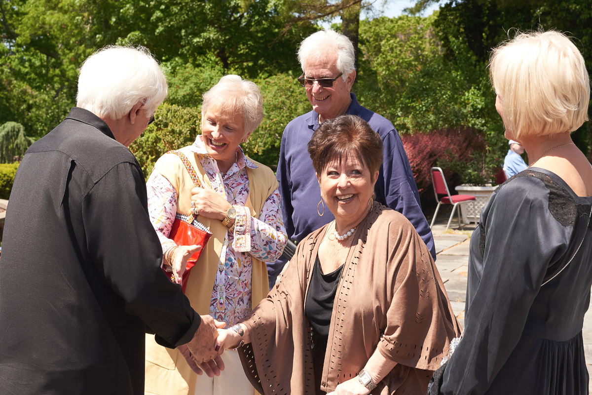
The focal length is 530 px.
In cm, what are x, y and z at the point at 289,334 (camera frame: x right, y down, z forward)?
(-3, 61, 238)

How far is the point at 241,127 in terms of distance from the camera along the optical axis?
2.92 metres

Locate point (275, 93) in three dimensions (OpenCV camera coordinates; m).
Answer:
(-0.46, -2.33, 11.95)

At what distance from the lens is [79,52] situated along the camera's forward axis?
22.7m

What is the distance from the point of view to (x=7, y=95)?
2798cm

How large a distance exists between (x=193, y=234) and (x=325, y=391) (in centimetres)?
97

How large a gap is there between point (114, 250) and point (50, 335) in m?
0.34

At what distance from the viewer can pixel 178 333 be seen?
1.98 meters

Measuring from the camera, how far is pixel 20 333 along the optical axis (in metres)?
1.75

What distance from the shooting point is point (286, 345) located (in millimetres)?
2365

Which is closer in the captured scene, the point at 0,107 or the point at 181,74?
the point at 181,74

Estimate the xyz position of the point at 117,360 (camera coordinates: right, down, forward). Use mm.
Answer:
(-620, 563, 1850)

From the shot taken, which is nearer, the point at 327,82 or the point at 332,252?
the point at 332,252

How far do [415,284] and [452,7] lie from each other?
16669 mm

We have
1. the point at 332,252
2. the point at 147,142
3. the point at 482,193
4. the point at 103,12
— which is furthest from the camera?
the point at 103,12

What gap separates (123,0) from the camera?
64.8 feet

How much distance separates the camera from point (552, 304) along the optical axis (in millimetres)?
1565

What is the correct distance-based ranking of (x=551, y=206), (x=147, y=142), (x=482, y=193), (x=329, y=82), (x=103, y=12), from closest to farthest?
1. (x=551, y=206)
2. (x=329, y=82)
3. (x=147, y=142)
4. (x=482, y=193)
5. (x=103, y=12)

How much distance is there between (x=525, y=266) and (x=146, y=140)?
845 centimetres

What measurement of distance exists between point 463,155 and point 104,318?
39.1 feet

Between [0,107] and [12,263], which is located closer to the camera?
[12,263]

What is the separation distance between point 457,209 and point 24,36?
897 inches

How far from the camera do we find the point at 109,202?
176 centimetres
